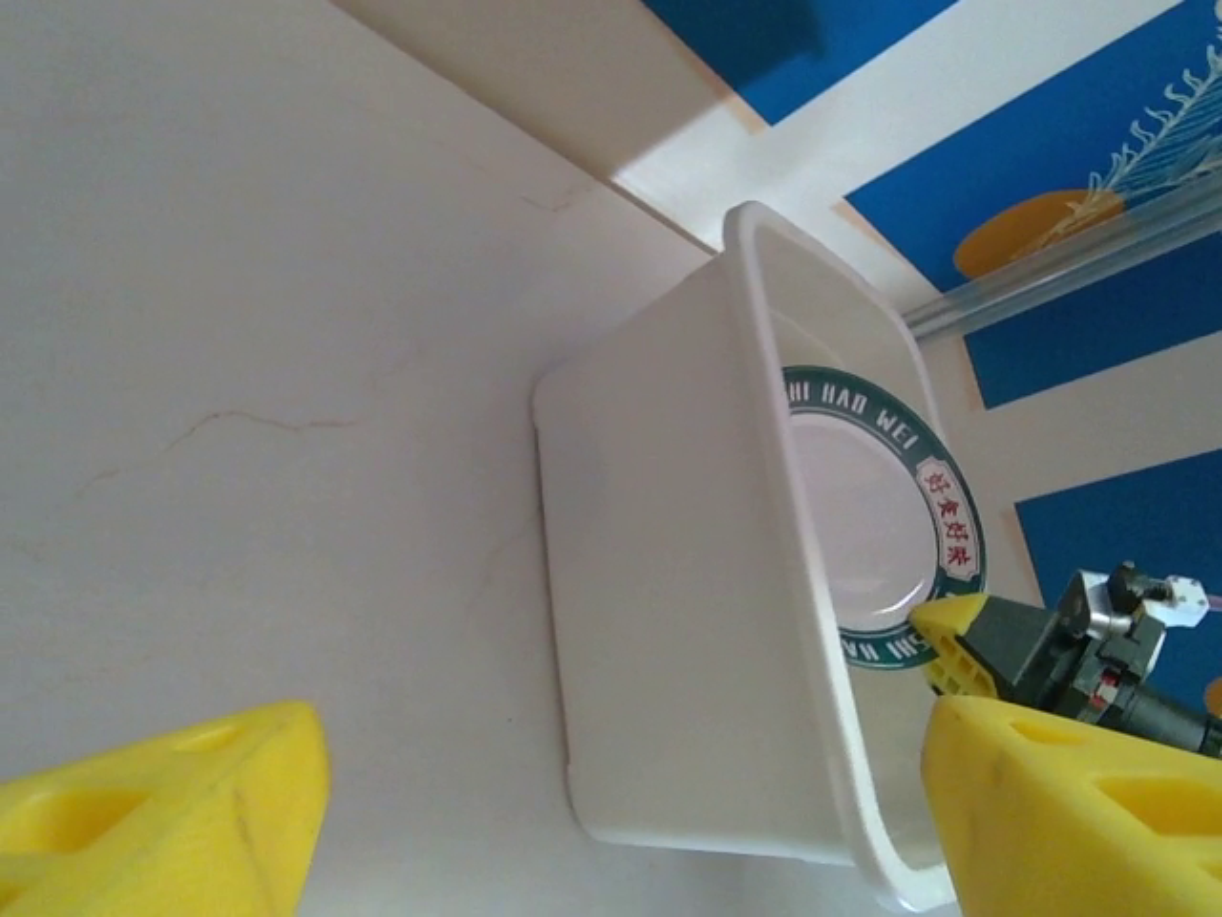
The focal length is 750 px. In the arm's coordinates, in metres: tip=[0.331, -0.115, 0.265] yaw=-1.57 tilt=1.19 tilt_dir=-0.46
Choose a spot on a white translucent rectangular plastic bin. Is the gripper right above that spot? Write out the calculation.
White translucent rectangular plastic bin: pixel (722, 725)
Where the gripper would land: (54, 838)
Offset right in the picture ≈ 0.208 m
Offset up in the picture ≈ 0.048 m
Picture right, in the arm's axes = (cos(yaw), sin(yaw)) = (cos(-1.57), sin(-1.57)) = (0.001, -1.000)
Picture up, in the arm's axes = (-sin(yaw), cos(yaw)) = (1.000, 0.001)
Move = offset right × picture right + offset up × picture up = 0.208 × (0.001, -1.000) + 0.048 × (1.000, 0.001) = (0.048, -0.208) m
New position = tip + move = (0.331, -0.115) + (0.048, -0.208) = (0.379, -0.323) m
Distance to move = √(0.048² + (-0.208)²) = 0.213 m
Lined up (within 0.02 m)? 0.213 ≥ 0.02, so no
